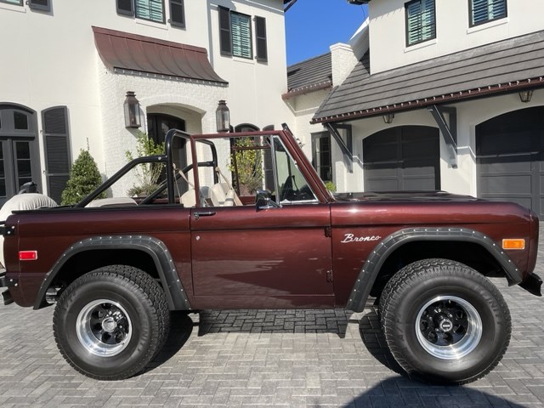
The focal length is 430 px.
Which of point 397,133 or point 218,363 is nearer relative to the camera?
point 218,363

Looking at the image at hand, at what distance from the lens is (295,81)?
16.6 meters

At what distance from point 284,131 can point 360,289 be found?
1371 millimetres

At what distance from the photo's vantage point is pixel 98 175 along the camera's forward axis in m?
10.5

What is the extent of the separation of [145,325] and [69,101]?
8835 millimetres

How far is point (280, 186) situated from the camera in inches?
138

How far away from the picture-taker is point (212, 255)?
11.1 feet

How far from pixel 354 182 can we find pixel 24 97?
30.4 ft

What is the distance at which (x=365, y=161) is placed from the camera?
536 inches

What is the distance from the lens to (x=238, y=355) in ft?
12.6

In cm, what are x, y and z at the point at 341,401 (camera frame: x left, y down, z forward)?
(-48, 136, 299)

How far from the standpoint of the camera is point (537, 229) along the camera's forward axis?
3.24 metres

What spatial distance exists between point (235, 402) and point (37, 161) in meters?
9.02

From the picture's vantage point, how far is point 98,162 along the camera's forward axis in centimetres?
1098

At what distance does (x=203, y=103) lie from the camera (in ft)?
39.9

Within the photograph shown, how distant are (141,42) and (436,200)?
1046cm

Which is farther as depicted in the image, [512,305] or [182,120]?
[182,120]

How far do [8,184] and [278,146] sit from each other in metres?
8.47

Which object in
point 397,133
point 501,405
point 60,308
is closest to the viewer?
point 501,405

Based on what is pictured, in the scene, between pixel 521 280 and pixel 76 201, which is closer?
pixel 521 280

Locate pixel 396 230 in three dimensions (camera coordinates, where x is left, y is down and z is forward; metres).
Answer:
(-0.92, 0.20, 3.22)

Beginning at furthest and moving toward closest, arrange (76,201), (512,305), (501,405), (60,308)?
(76,201) > (512,305) > (60,308) > (501,405)

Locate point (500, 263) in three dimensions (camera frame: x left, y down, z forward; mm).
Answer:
(-1662, 430, 3162)
